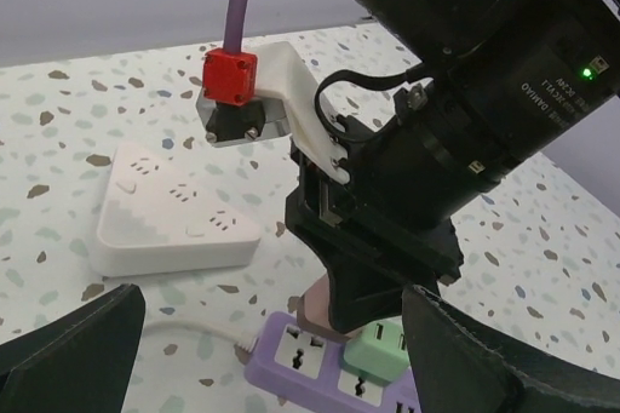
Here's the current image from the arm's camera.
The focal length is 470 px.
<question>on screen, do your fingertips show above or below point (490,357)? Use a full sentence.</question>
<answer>The fingertips appear above point (490,357) in the image.</answer>
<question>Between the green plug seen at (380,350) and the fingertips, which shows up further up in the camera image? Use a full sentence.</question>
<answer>The fingertips are further up in the camera image.</answer>
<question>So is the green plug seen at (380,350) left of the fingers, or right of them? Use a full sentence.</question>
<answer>Measured against the claw, the green plug seen at (380,350) lies right.</answer>
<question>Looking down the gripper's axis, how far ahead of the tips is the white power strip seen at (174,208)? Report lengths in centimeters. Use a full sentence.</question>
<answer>Along the tool axis, the white power strip seen at (174,208) sits beyond the tool tip by 17.7 centimeters.</answer>
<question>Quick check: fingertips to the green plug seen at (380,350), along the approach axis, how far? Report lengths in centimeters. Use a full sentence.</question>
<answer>Along where the gripper points, the separation between its tips and the green plug seen at (380,350) is 6.2 centimeters.</answer>
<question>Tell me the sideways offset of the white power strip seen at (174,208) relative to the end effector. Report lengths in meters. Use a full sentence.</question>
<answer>The lateral move that lines the hand up with the white power strip seen at (174,208) is 0.088 meters to the left.</answer>
